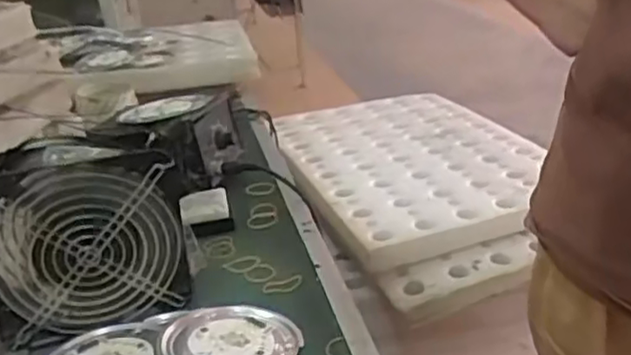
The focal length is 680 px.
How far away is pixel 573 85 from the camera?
55.2 centimetres

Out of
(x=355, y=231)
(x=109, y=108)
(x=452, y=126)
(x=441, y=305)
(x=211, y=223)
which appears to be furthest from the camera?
(x=452, y=126)

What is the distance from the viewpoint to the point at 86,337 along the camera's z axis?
0.56 m

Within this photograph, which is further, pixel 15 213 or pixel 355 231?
pixel 355 231

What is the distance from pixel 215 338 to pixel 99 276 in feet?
0.35

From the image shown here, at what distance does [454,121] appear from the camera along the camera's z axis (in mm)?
1249

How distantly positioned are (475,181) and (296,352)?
52.8 centimetres

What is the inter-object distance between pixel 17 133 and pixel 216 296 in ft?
1.15

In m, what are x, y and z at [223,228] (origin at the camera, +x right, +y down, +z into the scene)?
(-0.094, 0.054, 0.715)

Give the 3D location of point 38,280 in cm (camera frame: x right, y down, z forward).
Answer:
(-21.3, 8.0, 54.4)

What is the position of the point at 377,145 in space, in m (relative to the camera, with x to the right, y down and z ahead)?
(0.106, -0.054, 1.150)

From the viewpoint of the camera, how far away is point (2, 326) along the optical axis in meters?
0.55

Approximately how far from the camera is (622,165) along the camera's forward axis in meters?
0.50

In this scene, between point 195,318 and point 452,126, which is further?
point 452,126

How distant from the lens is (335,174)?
1.04 meters

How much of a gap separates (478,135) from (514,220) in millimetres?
299

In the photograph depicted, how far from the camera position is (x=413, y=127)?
1.23 m

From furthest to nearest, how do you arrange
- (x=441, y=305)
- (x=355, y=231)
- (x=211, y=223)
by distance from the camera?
(x=355, y=231)
(x=441, y=305)
(x=211, y=223)

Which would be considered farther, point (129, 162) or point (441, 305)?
point (441, 305)

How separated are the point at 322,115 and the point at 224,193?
1.866ft

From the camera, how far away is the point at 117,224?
0.55 m

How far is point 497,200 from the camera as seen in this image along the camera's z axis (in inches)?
36.00

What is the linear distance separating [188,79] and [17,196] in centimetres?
66.9
